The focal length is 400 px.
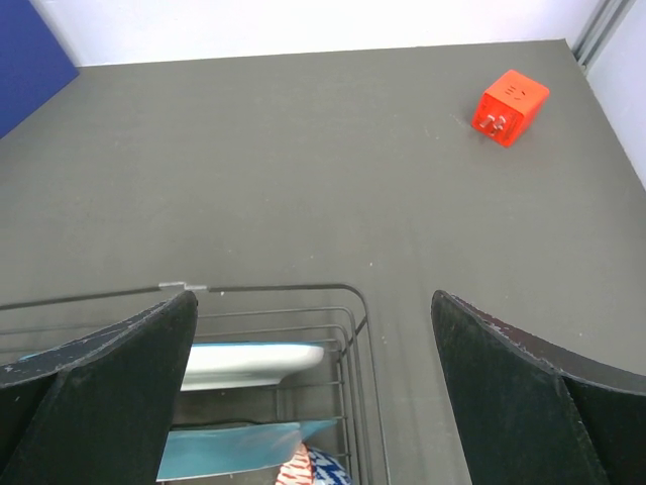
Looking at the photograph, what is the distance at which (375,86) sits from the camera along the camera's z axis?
0.585 metres

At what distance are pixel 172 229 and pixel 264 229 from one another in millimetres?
113

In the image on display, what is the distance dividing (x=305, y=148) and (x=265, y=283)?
0.655 ft

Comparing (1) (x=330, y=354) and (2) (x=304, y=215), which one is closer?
(1) (x=330, y=354)

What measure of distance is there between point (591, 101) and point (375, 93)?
308mm

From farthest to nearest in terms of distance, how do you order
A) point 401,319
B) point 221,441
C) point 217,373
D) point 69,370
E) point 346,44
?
point 346,44 > point 401,319 > point 217,373 > point 221,441 > point 69,370

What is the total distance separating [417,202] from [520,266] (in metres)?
0.137

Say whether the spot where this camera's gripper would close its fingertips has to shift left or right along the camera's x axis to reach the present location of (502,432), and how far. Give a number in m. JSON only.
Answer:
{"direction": "right", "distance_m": 0.046}

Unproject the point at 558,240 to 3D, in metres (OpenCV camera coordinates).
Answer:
(0.273, -0.006, 0.455)

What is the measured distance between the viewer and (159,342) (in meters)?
0.115

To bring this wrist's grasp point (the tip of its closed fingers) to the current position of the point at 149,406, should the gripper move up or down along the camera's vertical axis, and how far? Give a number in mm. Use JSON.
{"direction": "down", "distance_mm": 24}

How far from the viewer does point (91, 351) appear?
87mm

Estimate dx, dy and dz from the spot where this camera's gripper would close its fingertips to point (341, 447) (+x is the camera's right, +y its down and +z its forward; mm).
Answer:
(21, 164, 211)

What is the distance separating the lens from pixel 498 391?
9.6 cm

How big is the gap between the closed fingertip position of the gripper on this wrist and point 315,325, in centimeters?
27.3

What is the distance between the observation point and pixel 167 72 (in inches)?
24.16

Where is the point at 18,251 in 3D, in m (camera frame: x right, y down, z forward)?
(-0.366, 0.006, 0.470)

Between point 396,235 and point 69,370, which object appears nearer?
point 69,370

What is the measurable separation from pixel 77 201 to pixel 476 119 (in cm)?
53.4

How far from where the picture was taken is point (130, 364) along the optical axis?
97 mm

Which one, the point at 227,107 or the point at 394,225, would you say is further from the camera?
the point at 227,107

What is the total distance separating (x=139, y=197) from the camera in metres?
0.502

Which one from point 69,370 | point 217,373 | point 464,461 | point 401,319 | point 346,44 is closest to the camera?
point 69,370

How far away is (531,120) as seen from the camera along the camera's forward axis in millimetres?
521

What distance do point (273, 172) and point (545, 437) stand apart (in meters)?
0.470

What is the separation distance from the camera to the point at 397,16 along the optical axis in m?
0.582

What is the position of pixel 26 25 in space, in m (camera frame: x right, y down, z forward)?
(-0.399, -0.296, 0.528)
